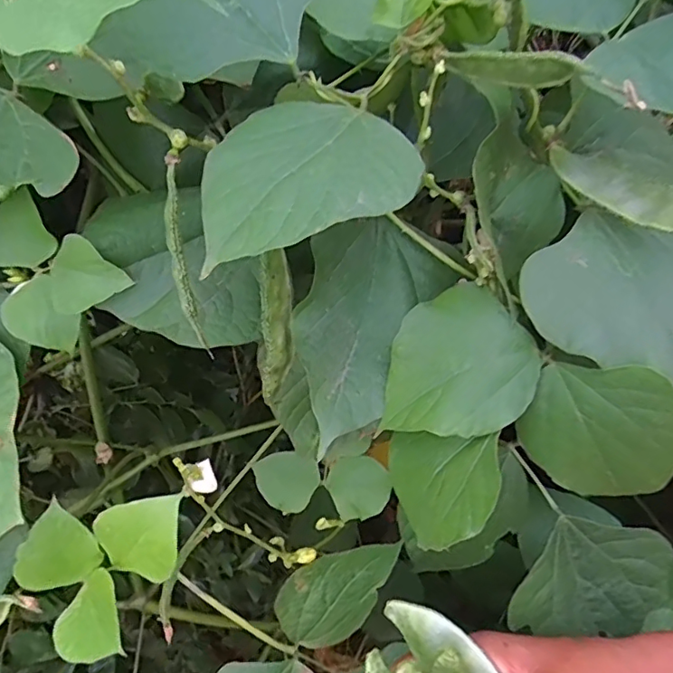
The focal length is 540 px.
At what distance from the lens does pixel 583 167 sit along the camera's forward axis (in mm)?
201

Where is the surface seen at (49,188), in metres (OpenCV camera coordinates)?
(-0.100, -0.051, 0.188)

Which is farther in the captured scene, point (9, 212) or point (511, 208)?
point (511, 208)

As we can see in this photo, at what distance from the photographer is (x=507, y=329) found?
203 mm

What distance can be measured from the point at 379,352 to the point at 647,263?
0.344 ft

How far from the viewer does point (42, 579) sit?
217mm

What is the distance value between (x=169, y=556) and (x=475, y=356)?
14.3 cm

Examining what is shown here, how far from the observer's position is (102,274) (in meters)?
0.200

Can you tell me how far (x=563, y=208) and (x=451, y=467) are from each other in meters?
0.116

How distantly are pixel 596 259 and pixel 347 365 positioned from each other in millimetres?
102

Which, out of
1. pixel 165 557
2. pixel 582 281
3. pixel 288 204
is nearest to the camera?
pixel 288 204

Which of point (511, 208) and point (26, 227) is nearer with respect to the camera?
point (26, 227)

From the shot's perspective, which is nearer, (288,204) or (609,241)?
(288,204)

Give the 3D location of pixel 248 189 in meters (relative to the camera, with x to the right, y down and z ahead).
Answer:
(-0.024, -0.040, 0.149)

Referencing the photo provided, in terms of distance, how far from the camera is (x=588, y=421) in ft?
0.642

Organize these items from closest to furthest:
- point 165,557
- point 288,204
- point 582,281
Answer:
point 288,204, point 582,281, point 165,557

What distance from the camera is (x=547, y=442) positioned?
20.8 cm

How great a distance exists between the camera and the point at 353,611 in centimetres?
32.7

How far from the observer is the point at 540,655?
258mm

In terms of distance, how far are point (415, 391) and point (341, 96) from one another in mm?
109

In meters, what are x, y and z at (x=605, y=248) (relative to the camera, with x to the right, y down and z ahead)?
(0.099, -0.032, 0.198)

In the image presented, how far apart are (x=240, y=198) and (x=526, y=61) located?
93 millimetres

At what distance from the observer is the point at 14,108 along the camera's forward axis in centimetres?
19.5
